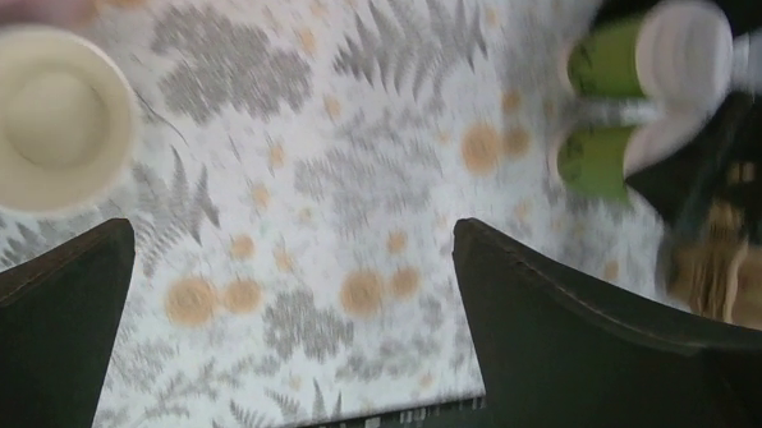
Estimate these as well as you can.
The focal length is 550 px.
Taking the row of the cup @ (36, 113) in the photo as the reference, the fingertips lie below it.
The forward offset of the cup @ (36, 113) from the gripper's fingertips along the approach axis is 161 millimeters.
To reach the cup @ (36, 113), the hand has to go left.
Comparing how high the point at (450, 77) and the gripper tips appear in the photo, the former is higher.
